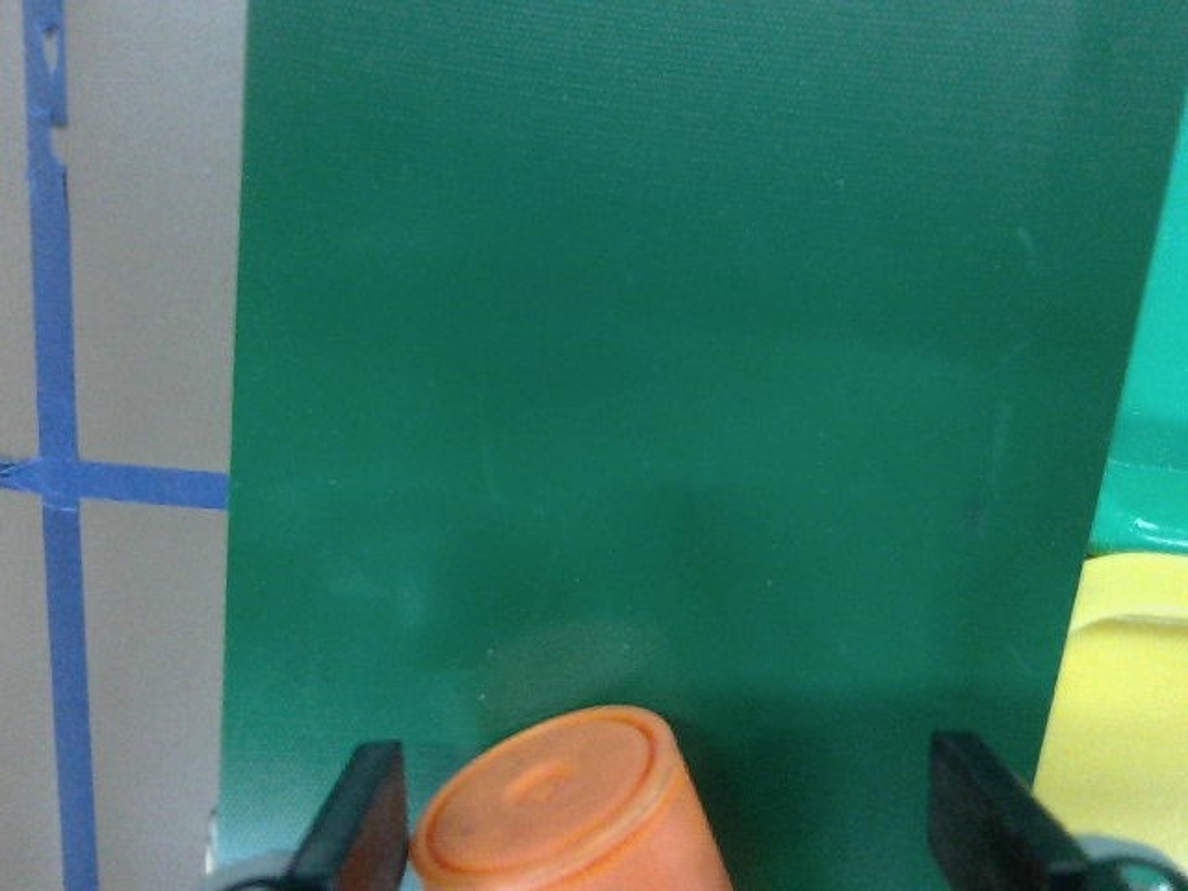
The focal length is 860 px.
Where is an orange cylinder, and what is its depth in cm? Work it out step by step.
Pixel: (583, 802)
Endpoints: (435, 798), (697, 798)
Apparent span = 697 − 435 = 262 px
True span ≈ 4.2 cm
Depth = focal length × true span ÷ apparent span = 860 × 4.2 ÷ 262 = 13.8 cm
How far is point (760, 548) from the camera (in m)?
0.15
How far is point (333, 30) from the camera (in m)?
0.14
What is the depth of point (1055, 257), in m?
0.14
